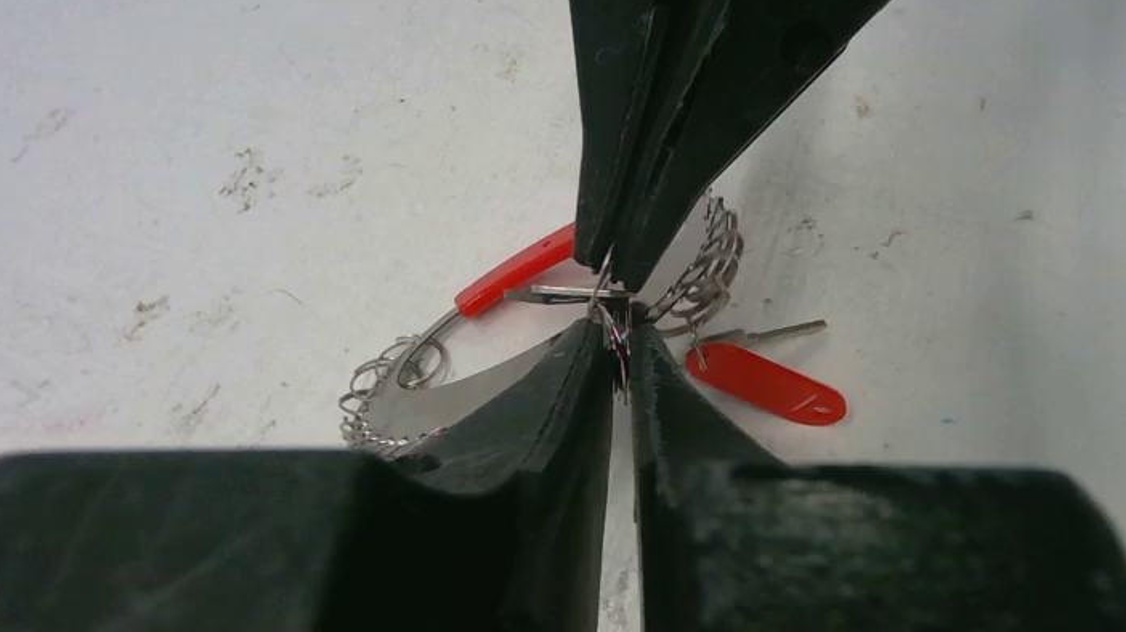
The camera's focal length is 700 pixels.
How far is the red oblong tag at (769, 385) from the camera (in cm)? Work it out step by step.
Physical span: about 5.0 cm
Endpoints: (688, 350), (841, 417)
Apparent span = sqrt((841 - 688)^2 + (417 - 350)^2) = 167 px
Distance from the camera = focal length * physical span / apparent span = 700 * 5.0 / 167 = 21.0 cm
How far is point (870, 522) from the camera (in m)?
0.031
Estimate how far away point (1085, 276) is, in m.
0.215
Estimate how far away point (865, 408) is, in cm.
20.7
